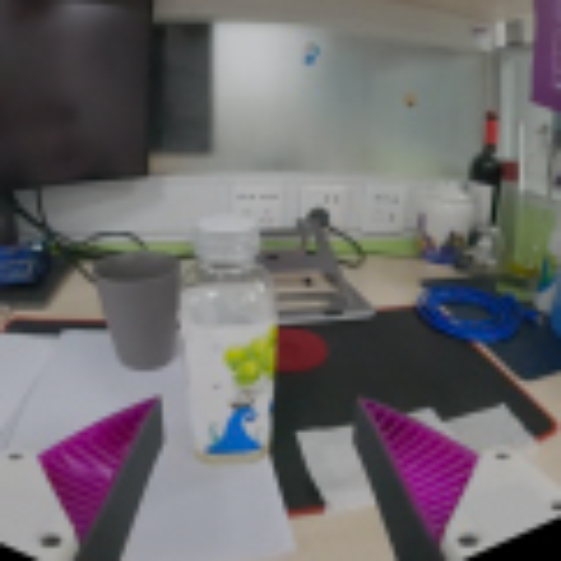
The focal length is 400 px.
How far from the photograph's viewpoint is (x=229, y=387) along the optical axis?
24.1 cm

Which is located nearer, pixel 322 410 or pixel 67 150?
pixel 322 410

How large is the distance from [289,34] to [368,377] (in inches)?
21.04

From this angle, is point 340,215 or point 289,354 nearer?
point 289,354

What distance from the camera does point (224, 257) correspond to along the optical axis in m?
0.223

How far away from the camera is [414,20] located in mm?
589

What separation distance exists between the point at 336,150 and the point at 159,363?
46.8 cm

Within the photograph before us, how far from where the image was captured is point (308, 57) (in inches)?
23.50

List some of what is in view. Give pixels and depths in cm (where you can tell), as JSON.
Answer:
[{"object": "white paper", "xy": [210, 507], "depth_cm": 24.3}, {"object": "grey cup", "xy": [141, 308], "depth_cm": 34.4}, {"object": "clear cup", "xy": [229, 317]}]

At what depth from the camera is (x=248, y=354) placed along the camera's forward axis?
0.233m

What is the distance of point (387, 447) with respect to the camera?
110mm

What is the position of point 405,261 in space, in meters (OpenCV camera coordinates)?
(0.226, -0.030, 0.707)

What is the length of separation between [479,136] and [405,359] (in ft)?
1.711

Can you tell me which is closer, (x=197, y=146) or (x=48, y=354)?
(x=48, y=354)

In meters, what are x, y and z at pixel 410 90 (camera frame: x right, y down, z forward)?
(0.239, -0.334, 0.643)

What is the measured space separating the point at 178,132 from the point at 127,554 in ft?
1.945

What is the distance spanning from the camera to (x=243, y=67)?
587mm

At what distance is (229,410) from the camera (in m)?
0.249
